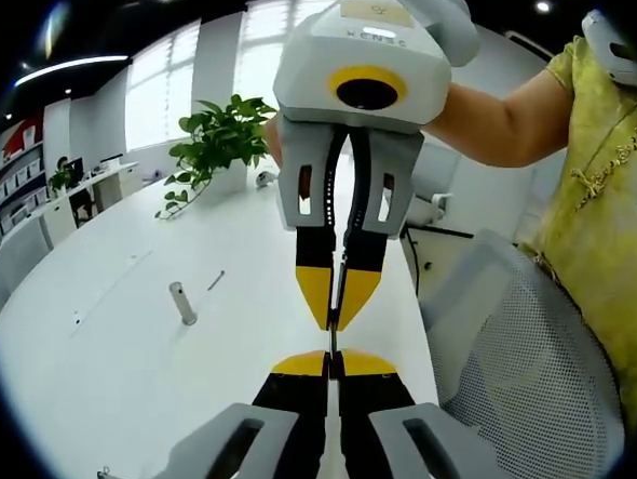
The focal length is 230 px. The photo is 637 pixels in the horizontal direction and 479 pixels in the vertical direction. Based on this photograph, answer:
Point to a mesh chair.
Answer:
(518, 366)

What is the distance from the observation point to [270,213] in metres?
0.621

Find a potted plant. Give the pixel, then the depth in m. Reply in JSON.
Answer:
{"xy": [221, 144], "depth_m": 0.616}

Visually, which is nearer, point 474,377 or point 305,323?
point 474,377

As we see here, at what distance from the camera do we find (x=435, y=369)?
24.4 centimetres

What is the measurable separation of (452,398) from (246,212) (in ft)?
2.061

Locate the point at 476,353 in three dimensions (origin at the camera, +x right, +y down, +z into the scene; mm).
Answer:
(190, 136, 201)

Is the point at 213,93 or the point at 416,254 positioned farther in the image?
the point at 213,93

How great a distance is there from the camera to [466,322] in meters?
0.242

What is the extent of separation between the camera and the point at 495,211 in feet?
6.453

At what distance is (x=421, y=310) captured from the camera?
0.326m

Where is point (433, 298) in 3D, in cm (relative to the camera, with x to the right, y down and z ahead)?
(17.8, 9.1, 31.2)

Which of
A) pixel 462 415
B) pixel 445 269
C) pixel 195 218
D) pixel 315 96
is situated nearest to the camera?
pixel 315 96

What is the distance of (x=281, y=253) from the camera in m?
0.444

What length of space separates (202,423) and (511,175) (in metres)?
2.844

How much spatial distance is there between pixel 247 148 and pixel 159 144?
115.69 inches

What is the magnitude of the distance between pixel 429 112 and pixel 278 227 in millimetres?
490

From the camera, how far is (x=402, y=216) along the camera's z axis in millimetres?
121

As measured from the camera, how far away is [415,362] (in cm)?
23.5
